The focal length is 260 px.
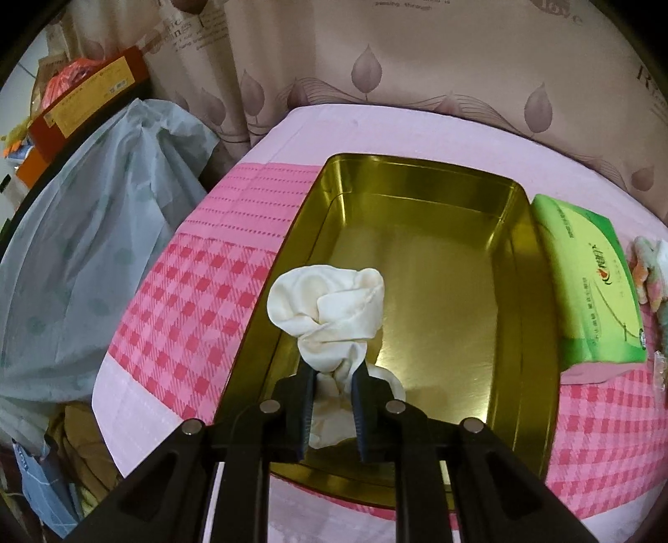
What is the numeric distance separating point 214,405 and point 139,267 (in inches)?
22.51

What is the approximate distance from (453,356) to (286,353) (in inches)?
4.45

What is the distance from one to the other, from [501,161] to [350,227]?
237mm

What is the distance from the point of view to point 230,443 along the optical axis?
2.26 inches

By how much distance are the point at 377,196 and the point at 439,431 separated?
211mm

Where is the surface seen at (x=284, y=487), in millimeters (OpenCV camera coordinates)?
(-29, 129, 126)

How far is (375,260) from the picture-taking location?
0.201 meters

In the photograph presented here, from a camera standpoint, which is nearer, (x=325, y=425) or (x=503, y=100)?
(x=325, y=425)

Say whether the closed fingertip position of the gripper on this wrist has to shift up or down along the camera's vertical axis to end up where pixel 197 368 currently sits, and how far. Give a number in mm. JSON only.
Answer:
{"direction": "down", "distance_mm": 29}

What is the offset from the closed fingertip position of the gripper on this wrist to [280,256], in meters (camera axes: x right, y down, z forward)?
(-0.030, -0.054, 0.024)

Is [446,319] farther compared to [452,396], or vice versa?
[446,319]

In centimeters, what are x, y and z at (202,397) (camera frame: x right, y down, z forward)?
(-9.6, 8.3, 16.4)

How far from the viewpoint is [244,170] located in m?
0.306

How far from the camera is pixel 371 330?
0.358 ft

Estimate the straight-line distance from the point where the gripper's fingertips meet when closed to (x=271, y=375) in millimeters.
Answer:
47

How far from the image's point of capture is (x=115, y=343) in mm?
198

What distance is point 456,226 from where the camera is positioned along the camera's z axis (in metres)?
0.206

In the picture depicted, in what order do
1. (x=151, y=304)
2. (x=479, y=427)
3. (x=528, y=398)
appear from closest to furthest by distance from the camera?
(x=479, y=427), (x=528, y=398), (x=151, y=304)

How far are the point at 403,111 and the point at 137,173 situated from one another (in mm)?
613

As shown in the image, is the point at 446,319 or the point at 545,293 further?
the point at 446,319

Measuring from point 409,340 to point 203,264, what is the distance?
0.197 metres

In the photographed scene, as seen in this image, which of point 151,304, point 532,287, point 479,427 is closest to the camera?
point 479,427

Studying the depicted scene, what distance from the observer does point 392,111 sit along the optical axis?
340 millimetres

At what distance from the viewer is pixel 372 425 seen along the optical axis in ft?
0.232

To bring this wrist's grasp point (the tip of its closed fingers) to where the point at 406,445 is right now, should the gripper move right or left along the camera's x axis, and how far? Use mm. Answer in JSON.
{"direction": "right", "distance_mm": 21}

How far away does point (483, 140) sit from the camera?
27.8 centimetres

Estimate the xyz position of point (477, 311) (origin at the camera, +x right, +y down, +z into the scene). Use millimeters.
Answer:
(109, 18, 166)
